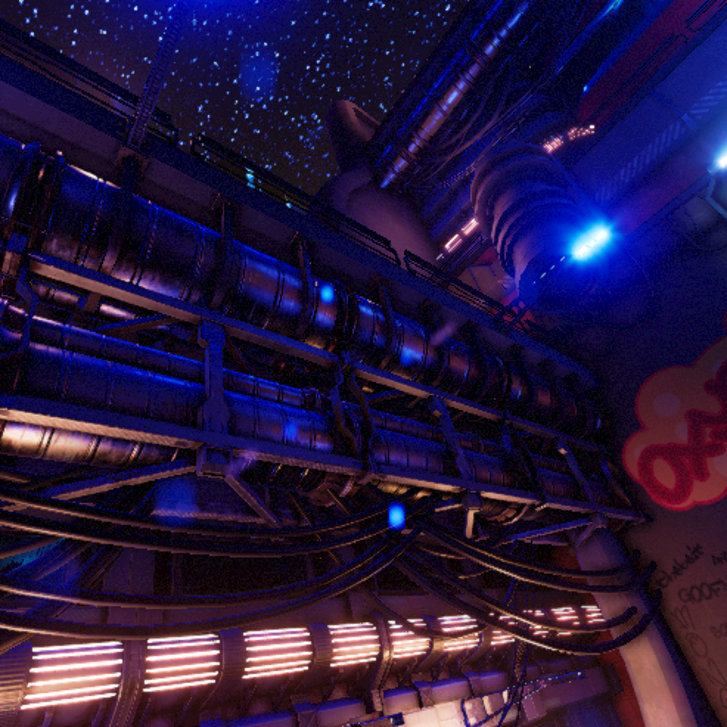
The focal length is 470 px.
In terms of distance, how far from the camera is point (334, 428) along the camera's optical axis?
25.1ft

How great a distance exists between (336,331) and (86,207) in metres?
4.24

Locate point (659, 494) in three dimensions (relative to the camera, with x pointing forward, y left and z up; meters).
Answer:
(13.69, -8.64, -3.87)

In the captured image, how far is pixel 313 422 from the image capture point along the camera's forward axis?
7505mm

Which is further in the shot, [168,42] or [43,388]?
[168,42]

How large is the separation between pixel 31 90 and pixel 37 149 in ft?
3.21

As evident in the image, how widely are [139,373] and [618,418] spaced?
1447cm

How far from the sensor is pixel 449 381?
1067 centimetres

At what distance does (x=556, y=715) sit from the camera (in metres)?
13.0

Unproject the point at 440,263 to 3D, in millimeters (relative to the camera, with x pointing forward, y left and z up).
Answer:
(38361, -6115, 7892)

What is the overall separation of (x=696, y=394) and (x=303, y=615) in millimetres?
12450

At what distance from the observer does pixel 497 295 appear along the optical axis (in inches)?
901

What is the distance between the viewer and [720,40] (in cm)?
1778

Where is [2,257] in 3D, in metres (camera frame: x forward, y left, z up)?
(5.65, 4.31, 1.25)

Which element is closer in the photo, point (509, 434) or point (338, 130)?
point (509, 434)

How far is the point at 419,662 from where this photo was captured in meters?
10.6

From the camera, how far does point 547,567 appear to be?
10139mm

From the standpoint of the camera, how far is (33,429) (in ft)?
16.8

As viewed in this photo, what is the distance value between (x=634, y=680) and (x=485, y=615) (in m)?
6.67

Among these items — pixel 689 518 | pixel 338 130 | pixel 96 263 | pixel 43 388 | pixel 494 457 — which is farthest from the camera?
pixel 338 130

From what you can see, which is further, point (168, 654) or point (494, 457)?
point (494, 457)

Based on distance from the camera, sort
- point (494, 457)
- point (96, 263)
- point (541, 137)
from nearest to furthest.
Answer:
point (96, 263) → point (494, 457) → point (541, 137)

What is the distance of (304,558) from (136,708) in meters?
4.86
